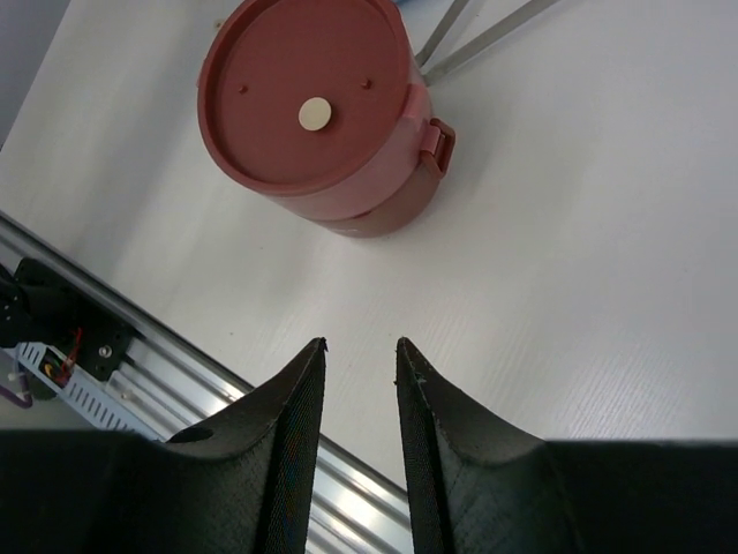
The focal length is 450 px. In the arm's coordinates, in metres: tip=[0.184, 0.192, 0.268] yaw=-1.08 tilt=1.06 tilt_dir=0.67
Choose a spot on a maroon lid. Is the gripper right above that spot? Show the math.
Maroon lid: at (280, 54)
Spot straight below the gripper: (452, 349)
Error right in the picture ≈ -0.086 m
Error up in the picture ≈ 0.188 m
Picture right, in the arm's axes = (cos(yaw), sin(yaw)) = (cos(-1.08), sin(-1.08)) = (0.471, -0.882)
Picture up, in the arm's axes = (-sin(yaw), cos(yaw)) = (0.882, 0.471)
Move = error right × picture right + error up × picture up = -0.086 × (0.471, -0.882) + 0.188 × (0.882, 0.471) = (0.125, 0.164) m
Target = tip + move = (0.184, 0.192) + (0.125, 0.164) = (0.309, 0.356) m
Distance to move = √(0.125² + 0.164²) = 0.206 m
Lined up (within 0.02 m)? 0.206 ≥ 0.02, so no
